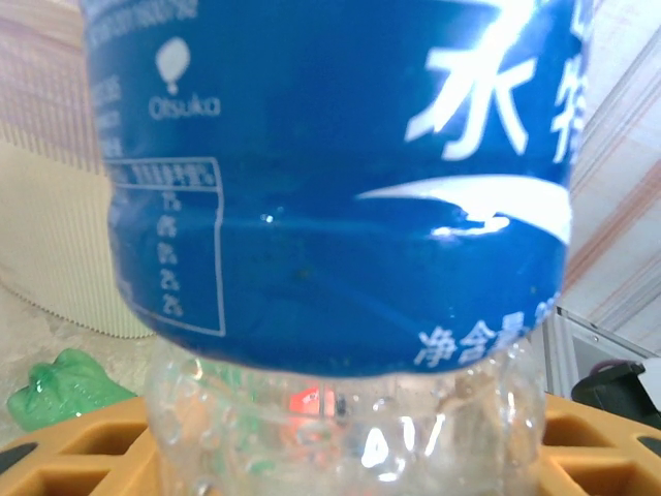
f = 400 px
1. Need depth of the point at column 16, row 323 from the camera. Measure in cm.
37.6
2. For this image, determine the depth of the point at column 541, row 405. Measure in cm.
7.2
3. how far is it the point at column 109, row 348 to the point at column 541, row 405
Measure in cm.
40.6
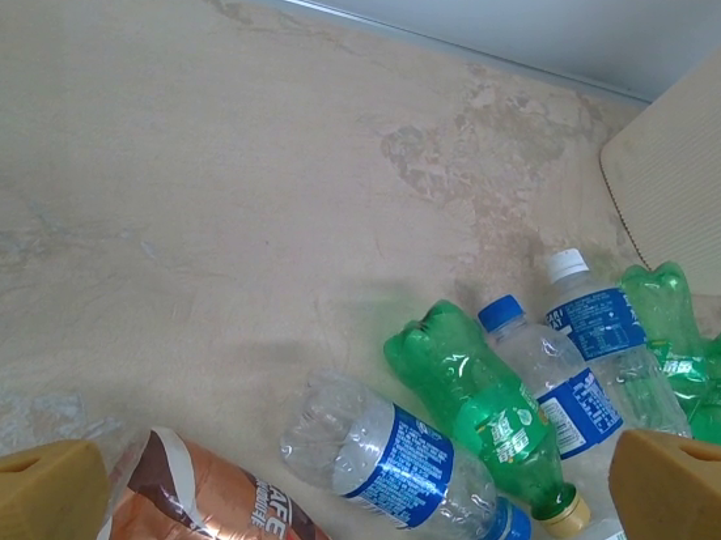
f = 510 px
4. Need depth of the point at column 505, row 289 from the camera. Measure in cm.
43.1
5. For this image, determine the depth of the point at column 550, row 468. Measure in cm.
31.0
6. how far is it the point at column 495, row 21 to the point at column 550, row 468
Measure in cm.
55.7
